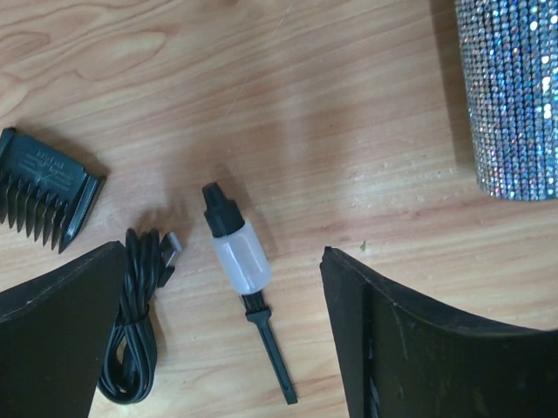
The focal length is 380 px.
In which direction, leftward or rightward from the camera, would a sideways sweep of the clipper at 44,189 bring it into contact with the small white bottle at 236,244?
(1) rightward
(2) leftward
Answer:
1
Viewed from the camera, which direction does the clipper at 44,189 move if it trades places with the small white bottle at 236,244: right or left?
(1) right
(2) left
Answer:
1
